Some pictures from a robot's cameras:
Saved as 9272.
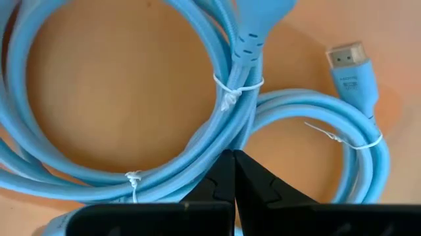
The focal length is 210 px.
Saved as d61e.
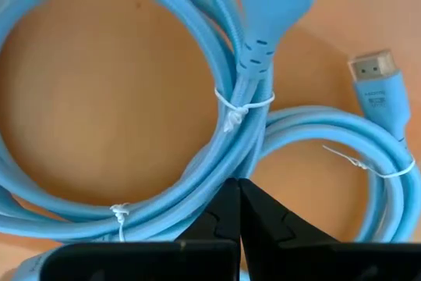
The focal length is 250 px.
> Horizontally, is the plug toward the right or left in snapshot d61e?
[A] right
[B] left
A
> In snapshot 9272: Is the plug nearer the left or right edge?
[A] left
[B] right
B
